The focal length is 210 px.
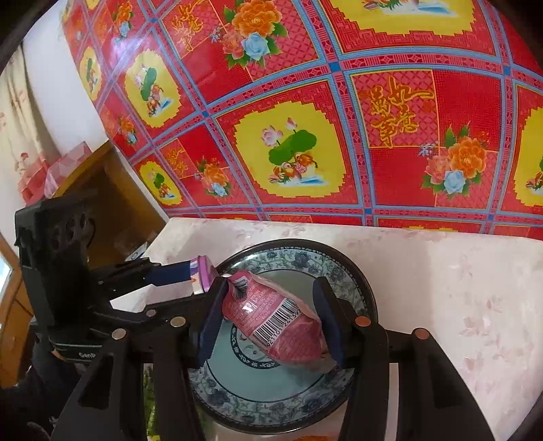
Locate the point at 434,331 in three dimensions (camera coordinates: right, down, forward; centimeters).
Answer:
(11.6, 7.4, 10.1)

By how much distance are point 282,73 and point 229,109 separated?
0.07 m

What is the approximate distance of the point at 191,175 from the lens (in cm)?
30.4

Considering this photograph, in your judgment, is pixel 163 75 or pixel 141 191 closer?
pixel 163 75

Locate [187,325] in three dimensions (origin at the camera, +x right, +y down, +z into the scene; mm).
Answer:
(-35, 40, 74)

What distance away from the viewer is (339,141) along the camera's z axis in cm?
16.7

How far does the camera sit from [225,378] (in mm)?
135

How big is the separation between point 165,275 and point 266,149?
162mm

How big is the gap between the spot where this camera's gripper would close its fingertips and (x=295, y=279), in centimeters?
6.4

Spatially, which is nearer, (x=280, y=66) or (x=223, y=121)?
(x=280, y=66)

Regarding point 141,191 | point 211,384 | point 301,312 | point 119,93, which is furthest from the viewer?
point 141,191

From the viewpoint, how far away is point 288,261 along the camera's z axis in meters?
0.20

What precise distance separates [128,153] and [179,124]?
214 mm

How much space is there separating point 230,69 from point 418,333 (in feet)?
0.76

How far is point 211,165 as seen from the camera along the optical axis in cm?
26.4

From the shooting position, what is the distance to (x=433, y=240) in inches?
5.96

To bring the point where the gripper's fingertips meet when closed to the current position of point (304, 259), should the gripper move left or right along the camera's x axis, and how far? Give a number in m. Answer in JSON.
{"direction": "right", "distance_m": 0.029}

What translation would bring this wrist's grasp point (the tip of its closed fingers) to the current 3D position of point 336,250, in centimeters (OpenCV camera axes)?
(5.4, -1.7, 4.4)

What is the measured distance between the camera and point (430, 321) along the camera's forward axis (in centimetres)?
10.8

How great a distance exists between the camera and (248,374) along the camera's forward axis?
13.4cm

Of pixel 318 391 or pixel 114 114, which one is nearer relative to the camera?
pixel 318 391

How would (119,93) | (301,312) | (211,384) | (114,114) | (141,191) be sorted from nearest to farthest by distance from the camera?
(301,312)
(211,384)
(119,93)
(114,114)
(141,191)

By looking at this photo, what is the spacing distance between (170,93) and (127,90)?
0.10 m

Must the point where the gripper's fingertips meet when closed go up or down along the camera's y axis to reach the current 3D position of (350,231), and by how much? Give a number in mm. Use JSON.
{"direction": "up", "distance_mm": 32}

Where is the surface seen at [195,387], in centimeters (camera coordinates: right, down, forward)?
(-6.3, 13.1, 12.5)

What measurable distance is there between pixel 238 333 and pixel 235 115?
21.1cm

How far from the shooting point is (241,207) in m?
0.31
